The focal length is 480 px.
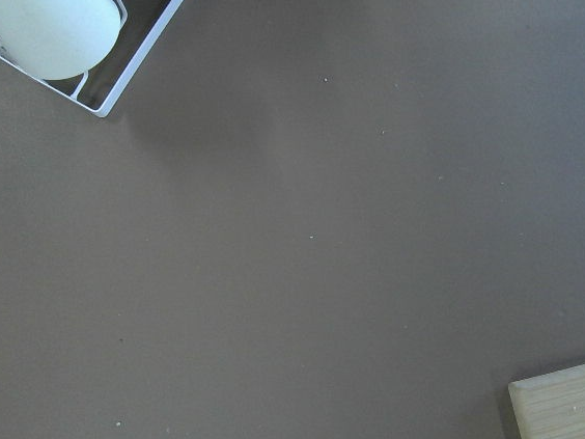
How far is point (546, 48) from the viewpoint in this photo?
0.409 m

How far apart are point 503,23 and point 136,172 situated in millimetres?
339

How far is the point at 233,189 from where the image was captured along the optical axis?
1.299ft

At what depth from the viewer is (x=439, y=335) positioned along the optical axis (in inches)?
14.99

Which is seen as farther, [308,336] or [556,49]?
[556,49]

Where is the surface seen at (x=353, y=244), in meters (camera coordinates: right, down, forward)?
(0.049, 0.020, 0.390)

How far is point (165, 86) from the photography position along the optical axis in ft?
1.336

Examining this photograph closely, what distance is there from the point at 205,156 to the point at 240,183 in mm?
37

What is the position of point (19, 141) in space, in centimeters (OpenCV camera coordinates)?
(-22.6, -6.4, 40.2)

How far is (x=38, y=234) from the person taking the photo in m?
0.392

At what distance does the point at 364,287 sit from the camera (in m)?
0.386

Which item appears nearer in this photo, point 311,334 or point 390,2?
point 311,334

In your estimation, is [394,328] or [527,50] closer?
[394,328]

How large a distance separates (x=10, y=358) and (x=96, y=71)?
24.1 cm

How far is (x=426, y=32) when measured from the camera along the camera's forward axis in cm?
41.2

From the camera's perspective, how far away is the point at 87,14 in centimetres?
30.3

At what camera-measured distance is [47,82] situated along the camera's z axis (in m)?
0.403

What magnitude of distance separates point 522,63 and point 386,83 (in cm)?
11.9

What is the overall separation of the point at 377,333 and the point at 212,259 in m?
0.143

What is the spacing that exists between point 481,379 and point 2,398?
14.63 inches

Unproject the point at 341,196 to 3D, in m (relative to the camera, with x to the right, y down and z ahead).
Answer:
(0.040, -0.019, 0.395)
